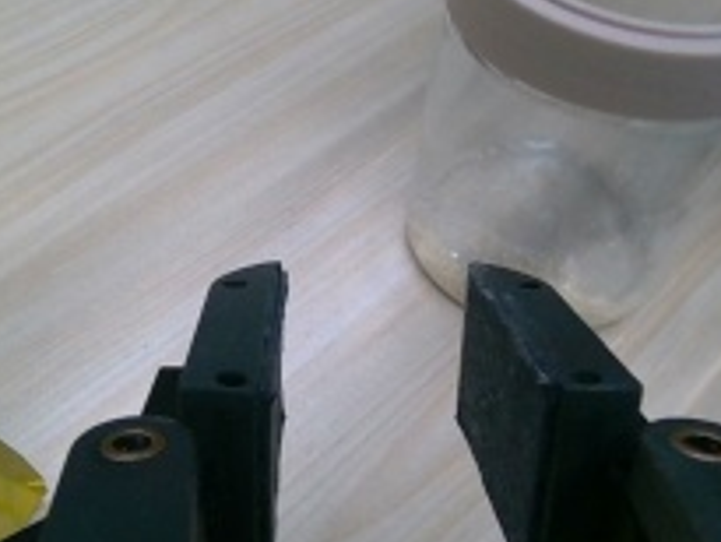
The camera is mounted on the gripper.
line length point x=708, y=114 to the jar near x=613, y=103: 2.1 cm
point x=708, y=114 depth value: 17.3 cm
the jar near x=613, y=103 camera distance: 17.2 cm
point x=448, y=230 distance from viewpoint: 22.8 cm
